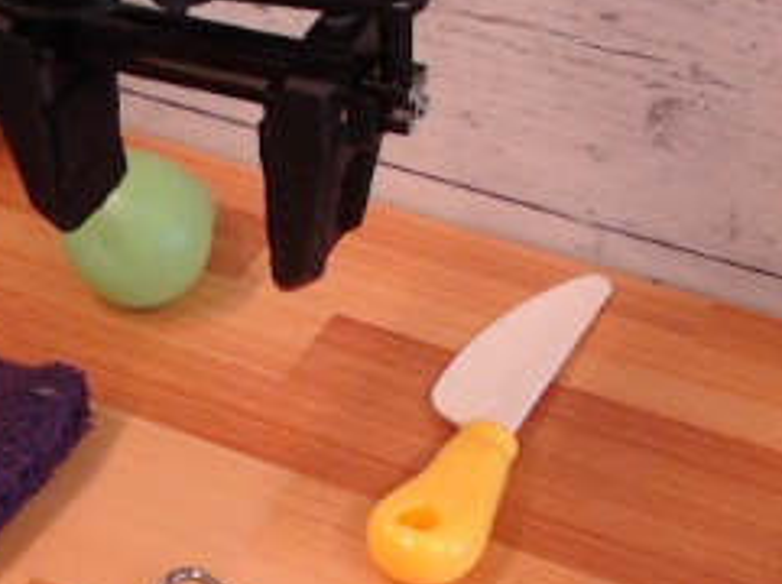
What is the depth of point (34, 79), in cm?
39.3
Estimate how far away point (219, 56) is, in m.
0.381
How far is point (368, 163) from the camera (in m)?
0.401
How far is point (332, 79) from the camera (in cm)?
36.5
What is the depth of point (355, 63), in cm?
37.0
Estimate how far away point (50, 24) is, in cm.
39.2
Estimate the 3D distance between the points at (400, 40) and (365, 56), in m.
0.011
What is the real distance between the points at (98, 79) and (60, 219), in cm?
3.0
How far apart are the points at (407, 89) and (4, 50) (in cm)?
8.3
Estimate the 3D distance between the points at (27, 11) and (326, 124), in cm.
6.8
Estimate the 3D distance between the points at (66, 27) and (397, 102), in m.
0.072
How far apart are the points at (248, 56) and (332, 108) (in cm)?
2.3
